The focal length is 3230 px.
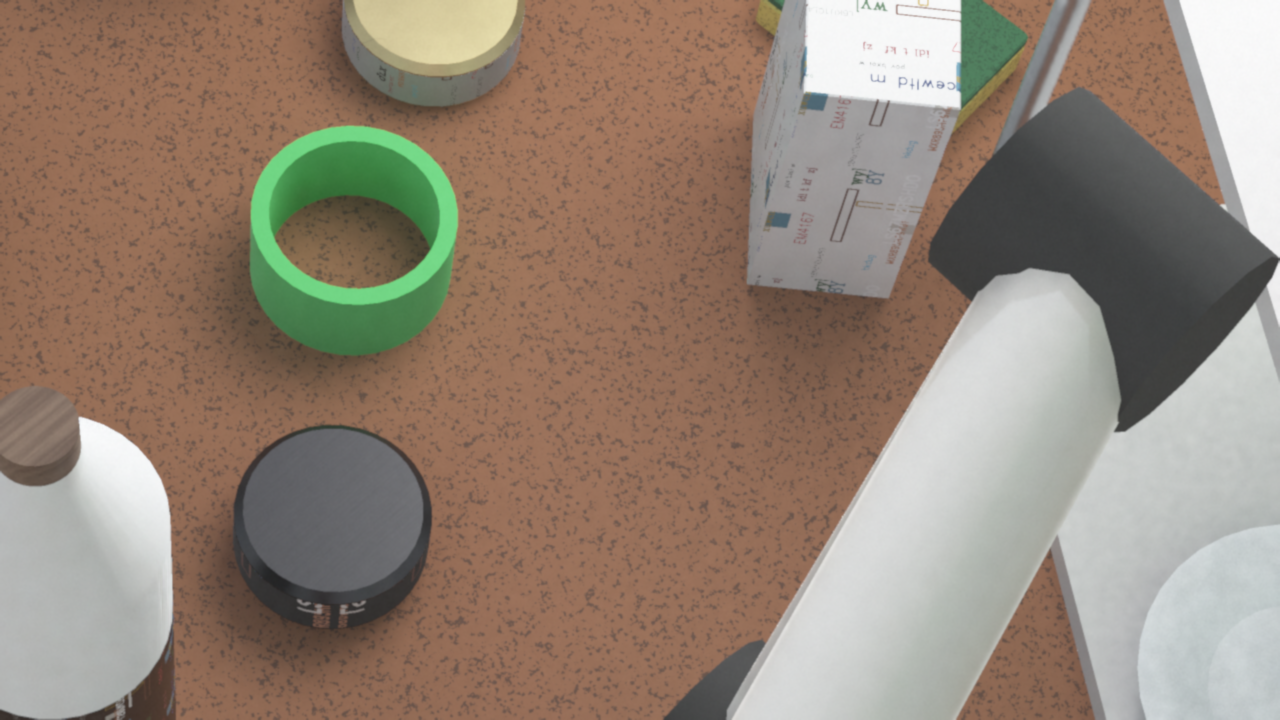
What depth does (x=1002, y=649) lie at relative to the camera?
142.6 cm

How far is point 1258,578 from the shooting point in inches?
56.29

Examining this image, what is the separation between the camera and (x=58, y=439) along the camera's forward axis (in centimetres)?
107.9

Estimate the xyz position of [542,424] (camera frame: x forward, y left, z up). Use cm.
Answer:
(145.2, 4.4, -2.9)

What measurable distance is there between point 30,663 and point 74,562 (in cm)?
5.6

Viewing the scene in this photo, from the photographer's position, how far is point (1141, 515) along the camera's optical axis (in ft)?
4.754

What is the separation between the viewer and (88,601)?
1.127m

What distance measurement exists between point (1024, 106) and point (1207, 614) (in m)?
0.237

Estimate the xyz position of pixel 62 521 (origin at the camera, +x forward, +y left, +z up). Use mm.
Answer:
(1104, 197, -55)

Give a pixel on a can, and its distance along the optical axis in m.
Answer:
(331, 526), 1.378 m

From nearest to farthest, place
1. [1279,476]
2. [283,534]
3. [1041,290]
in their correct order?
[1041,290], [283,534], [1279,476]

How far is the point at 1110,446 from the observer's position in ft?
4.802

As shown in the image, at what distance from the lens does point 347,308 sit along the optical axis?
55.82 inches

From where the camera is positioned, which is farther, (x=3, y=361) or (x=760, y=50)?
(x=760, y=50)

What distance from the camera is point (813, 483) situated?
145.4 cm

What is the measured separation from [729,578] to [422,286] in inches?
7.37

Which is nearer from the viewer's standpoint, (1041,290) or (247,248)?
(1041,290)

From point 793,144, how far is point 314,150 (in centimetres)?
22.1
